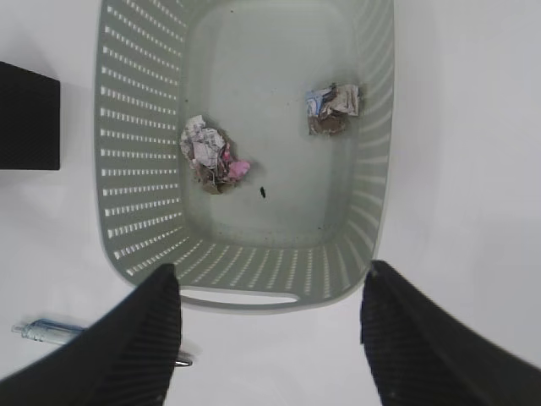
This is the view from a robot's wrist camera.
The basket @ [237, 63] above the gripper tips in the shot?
yes
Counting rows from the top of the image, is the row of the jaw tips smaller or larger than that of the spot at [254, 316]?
smaller
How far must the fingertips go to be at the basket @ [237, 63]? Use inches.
8.8 inches
